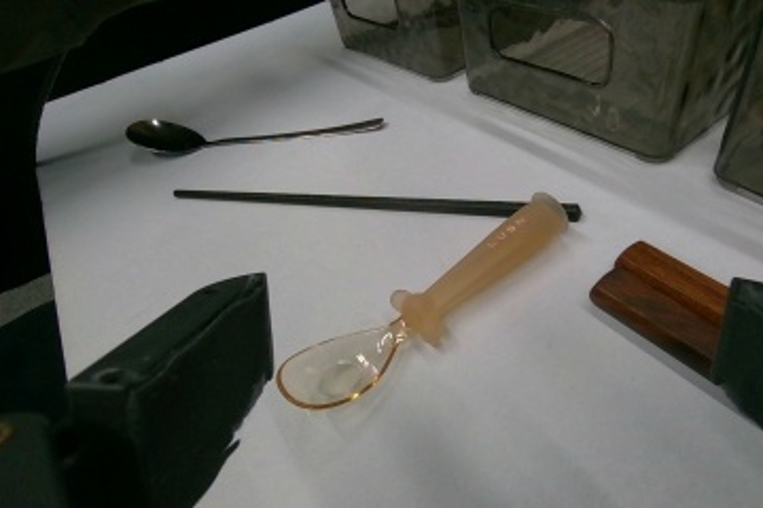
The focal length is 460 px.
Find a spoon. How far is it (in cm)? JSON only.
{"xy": [327, 375], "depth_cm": 17.1}
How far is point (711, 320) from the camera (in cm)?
14.9
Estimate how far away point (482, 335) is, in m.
0.17
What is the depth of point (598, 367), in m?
0.15
